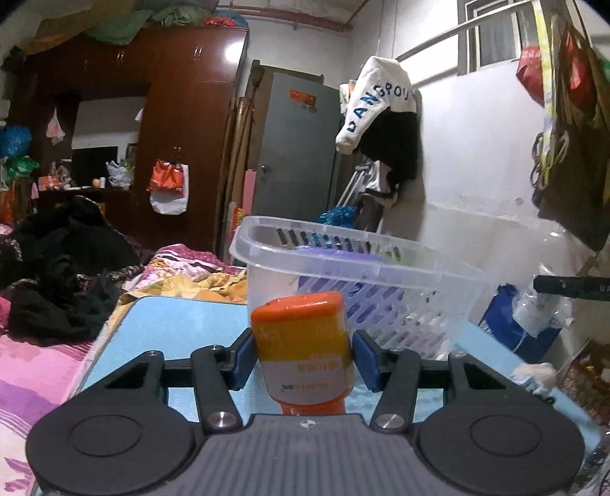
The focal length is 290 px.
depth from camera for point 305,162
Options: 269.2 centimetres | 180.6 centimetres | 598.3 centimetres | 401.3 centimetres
269.2 centimetres
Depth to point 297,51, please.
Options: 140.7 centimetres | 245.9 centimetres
245.9 centimetres
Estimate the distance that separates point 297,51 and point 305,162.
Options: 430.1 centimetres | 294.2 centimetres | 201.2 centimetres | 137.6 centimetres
137.6 centimetres
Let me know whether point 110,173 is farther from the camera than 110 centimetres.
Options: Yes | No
Yes
